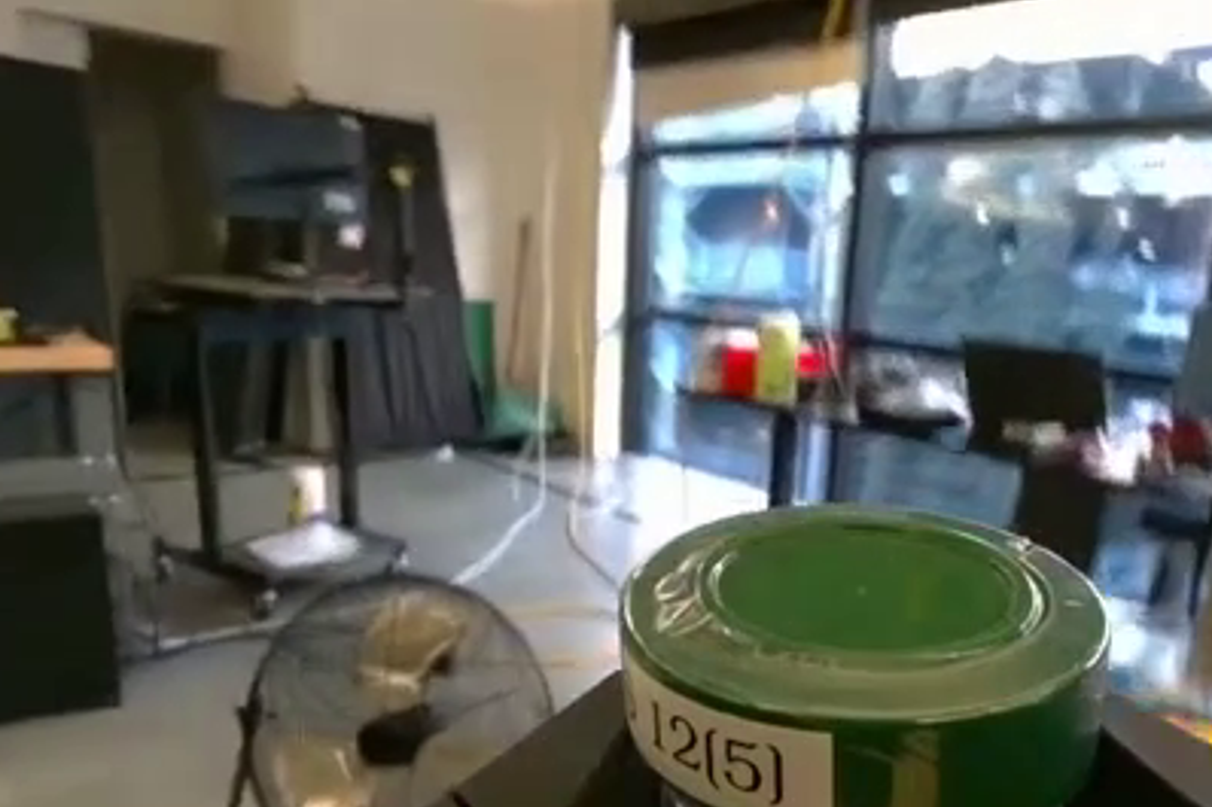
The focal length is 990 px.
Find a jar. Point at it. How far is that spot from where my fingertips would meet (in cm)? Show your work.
Where the fingertips would meet: pixel (846, 718), depth ≈ 11.0 cm
Jar: pixel (863, 644), depth ≈ 8.3 cm
Ahead = object depth − fingertip depth = 8.3 − 11.0 = -2.7 cm
Right of the fingertips ≈ -0.1 cm
Down from the fingertips ≈ -1.1 cm
Distance = √(ahead² + right² + down²) = √((-2.7)² + (-0.1)² + (-1.1)²) = 2.9 cm
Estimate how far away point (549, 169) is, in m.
4.93
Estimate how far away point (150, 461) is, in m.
3.53
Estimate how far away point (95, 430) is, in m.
2.46
